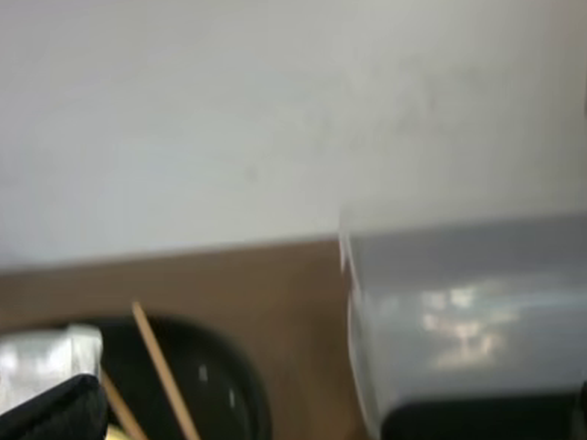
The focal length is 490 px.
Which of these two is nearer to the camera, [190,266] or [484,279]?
[484,279]

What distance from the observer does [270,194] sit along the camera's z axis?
24.63 inches

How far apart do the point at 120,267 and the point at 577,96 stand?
23.53 inches

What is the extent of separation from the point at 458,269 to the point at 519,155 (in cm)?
22.2

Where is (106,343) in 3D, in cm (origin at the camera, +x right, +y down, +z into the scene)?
(-17.1, 11.5, 47.1)

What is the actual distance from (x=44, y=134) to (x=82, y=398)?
1.939 feet

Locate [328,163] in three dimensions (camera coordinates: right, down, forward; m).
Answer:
(0.044, -0.070, 0.607)

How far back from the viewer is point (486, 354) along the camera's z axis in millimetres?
287

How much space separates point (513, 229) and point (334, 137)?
0.793 ft

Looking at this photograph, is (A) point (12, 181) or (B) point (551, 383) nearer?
(B) point (551, 383)

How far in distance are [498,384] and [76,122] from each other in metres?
0.533

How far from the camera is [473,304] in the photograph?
272 millimetres

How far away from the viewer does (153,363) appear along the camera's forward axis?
1.418 ft

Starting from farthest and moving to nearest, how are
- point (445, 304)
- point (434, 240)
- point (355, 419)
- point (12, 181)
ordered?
point (12, 181), point (434, 240), point (355, 419), point (445, 304)

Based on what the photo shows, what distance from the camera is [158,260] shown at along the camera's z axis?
641 millimetres

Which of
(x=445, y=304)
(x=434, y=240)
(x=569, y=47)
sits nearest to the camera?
(x=445, y=304)

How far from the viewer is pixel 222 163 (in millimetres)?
612

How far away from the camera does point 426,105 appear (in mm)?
575

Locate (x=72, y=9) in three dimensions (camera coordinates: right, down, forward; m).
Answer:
(-0.238, -0.227, 0.554)

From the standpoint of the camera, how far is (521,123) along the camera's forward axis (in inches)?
22.74

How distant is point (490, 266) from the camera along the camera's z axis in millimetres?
458

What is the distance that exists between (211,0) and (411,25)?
221 mm

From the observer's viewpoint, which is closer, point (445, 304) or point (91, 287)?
point (445, 304)
